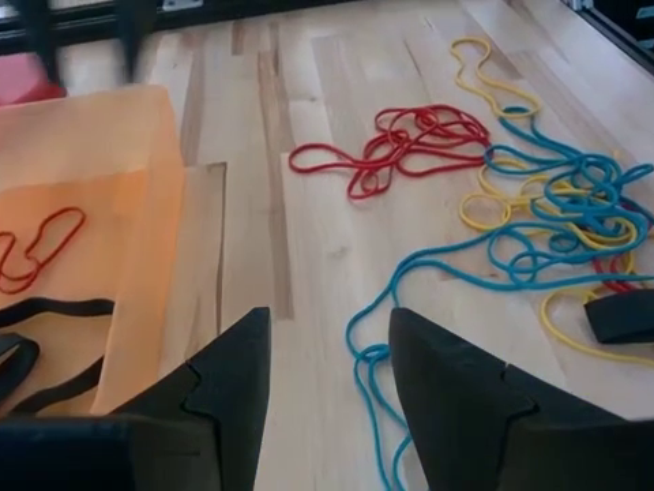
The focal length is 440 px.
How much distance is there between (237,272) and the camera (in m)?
0.276

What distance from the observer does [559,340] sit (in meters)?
0.235

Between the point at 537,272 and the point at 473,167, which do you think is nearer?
the point at 537,272

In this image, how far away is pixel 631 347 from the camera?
0.230 m

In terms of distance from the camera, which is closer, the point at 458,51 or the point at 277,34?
the point at 458,51

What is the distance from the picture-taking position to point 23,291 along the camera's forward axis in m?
0.273

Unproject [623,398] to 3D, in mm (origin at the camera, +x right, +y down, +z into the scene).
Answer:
(137, 71, 214)

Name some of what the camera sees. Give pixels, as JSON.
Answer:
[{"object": "short black band", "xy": [651, 317]}]

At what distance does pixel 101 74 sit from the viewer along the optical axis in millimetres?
467

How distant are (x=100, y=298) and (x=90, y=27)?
1.372 ft

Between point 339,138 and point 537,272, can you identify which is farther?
point 339,138

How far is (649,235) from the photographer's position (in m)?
0.275

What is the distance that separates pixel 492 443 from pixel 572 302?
21.5 centimetres

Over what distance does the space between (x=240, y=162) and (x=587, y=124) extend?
268 mm

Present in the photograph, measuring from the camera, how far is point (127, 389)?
191mm

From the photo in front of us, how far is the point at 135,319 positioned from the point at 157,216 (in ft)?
0.255

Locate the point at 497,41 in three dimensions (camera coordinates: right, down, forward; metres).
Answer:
(0.166, -0.199, 0.445)

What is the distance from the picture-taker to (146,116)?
320 mm
